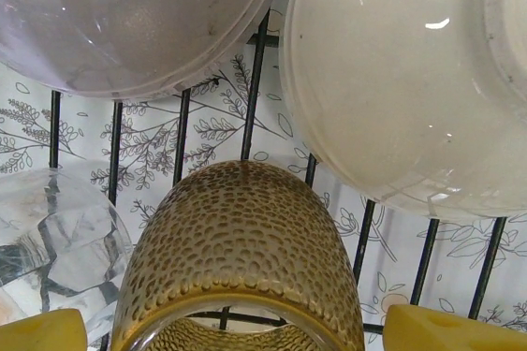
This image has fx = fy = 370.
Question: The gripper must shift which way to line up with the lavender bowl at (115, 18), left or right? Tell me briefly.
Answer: That's left.

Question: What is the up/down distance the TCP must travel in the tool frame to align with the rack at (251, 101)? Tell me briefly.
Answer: Offset is 43 mm up.

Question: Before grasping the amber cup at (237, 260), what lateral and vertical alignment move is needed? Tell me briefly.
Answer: You'd go 0 mm to the right and 28 mm up.

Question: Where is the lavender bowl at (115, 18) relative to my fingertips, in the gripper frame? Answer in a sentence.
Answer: It's 28 mm to the left, 71 mm up and 24 mm forward.

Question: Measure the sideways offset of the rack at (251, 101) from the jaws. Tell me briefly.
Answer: 7 mm to the right.

